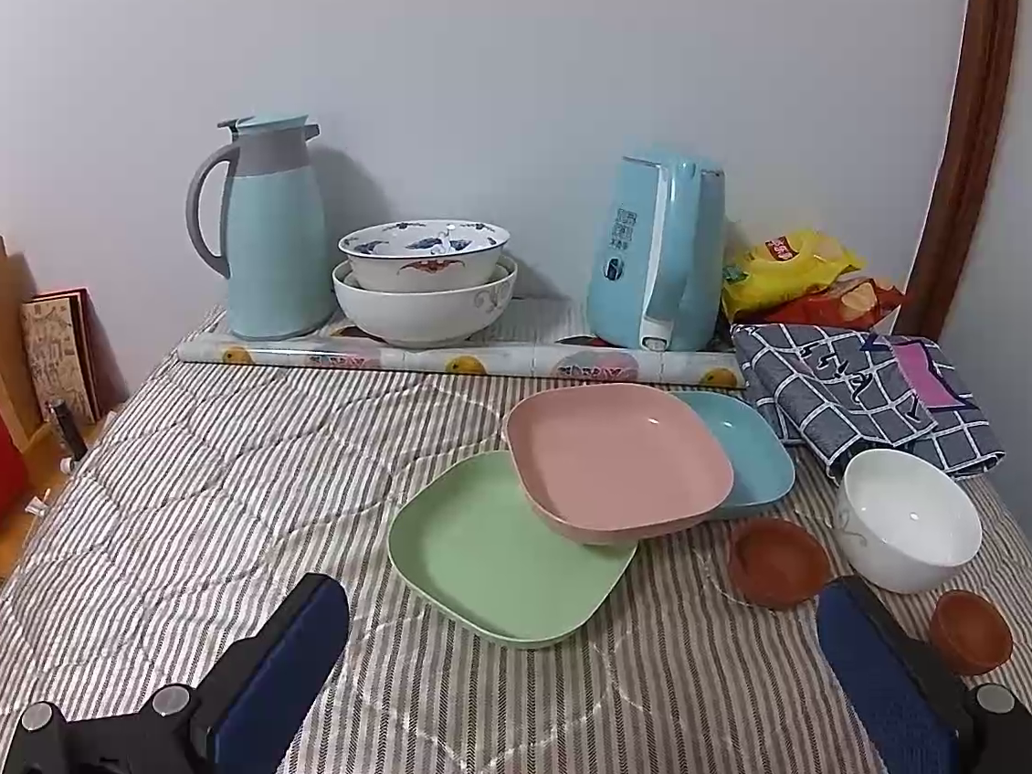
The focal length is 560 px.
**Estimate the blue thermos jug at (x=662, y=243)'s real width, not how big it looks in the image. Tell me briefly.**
Something like 0.13 meters.

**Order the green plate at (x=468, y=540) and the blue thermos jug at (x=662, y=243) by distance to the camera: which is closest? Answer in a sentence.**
The green plate is nearer the lens.

